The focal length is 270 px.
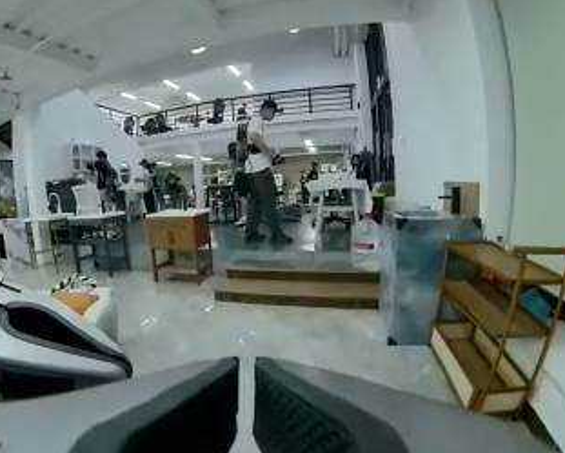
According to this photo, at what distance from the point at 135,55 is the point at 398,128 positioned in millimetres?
3764

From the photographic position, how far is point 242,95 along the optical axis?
5320mm

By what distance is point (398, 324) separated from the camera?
174.0 cm

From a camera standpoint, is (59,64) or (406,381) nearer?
(406,381)

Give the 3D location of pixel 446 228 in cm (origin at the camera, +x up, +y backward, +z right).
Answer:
(-1.1, -157.1, 99.3)

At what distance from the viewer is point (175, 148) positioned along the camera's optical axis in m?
5.335

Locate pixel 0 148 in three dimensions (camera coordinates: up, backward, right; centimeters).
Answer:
(184.9, -429.0, -642.3)

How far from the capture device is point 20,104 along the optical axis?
11.527ft

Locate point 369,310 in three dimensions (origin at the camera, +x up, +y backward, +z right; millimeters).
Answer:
(-723, -2322, 767)

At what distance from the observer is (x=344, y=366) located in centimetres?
156.2

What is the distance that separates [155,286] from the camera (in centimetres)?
295.4

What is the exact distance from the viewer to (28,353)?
0.106m

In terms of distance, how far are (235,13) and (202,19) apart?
37.4 cm

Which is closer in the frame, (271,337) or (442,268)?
(442,268)

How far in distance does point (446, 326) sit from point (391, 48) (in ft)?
11.971

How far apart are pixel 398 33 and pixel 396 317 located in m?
3.293

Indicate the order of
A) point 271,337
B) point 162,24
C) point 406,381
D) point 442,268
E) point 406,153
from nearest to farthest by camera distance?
point 406,381 → point 442,268 → point 271,337 → point 162,24 → point 406,153

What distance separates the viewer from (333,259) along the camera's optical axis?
3.030 metres

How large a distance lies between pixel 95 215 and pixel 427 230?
3.771 meters

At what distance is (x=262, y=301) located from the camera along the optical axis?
98.58 inches

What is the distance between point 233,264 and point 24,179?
4.903 meters

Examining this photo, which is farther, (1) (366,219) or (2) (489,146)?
(1) (366,219)

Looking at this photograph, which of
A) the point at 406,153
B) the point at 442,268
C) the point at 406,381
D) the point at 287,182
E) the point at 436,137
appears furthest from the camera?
the point at 287,182
